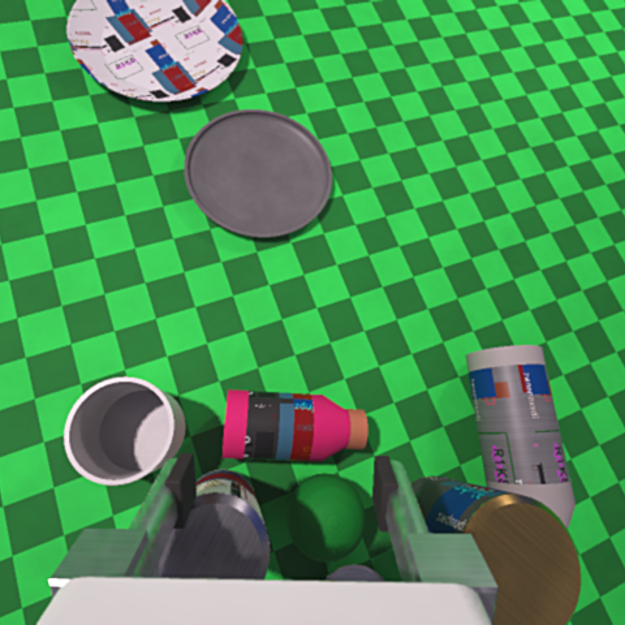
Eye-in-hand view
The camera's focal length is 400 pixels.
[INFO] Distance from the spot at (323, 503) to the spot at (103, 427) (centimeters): 17.3 cm
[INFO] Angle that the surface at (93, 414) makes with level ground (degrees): 90°
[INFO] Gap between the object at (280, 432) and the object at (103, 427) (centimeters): 3.1 cm
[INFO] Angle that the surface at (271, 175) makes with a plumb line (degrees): 90°
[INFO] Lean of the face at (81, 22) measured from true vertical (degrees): 61°
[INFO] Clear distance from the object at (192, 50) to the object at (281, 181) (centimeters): 2.6 cm
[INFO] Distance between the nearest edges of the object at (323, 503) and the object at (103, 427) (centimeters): 9.0 cm
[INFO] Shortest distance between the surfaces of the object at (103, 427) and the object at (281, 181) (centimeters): 14.9 cm
